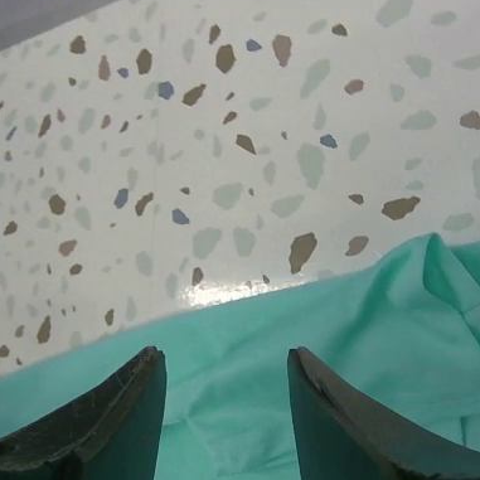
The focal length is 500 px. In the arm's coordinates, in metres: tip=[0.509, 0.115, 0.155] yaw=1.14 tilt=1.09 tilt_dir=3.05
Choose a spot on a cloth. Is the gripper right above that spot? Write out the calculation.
Cloth: at (441, 331)
Spot straight below the gripper: (353, 358)
Offset right in the picture ≈ 0.042 m
Offset up in the picture ≈ 0.013 m
Picture right, in the arm's axes = (cos(yaw), sin(yaw)) = (cos(1.14), sin(1.14)) = (0.418, 0.909)
Picture up, in the arm's axes = (-sin(yaw), cos(yaw)) = (-0.909, 0.418)
Move = offset right · picture right + offset up · picture up = 0.042 · (0.418, 0.909) + 0.013 · (-0.909, 0.418) = (0.006, 0.044) m
New position = tip + move = (0.509, 0.115) + (0.006, 0.044) = (0.515, 0.159) m
Length of the move = √(0.006² + 0.044²) = 0.044 m
Lined up (within 0.02 m)? 0.044 ≥ 0.02, so no
